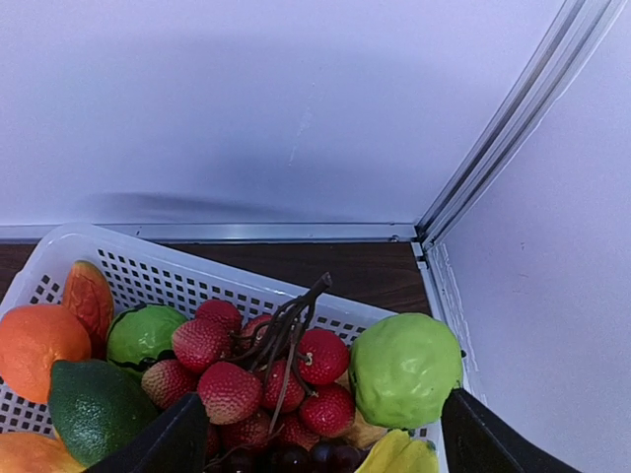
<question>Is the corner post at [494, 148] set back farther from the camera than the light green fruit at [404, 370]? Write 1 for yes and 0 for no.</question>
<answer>1</answer>
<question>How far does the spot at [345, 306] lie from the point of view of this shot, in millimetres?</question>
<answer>~241mm</answer>
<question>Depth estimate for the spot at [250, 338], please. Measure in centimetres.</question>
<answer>~21.4cm</answer>
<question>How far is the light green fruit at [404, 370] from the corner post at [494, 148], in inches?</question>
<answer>~10.4in</answer>
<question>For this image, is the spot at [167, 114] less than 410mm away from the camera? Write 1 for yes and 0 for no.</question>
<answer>1</answer>
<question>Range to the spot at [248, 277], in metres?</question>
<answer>~0.238m</answer>
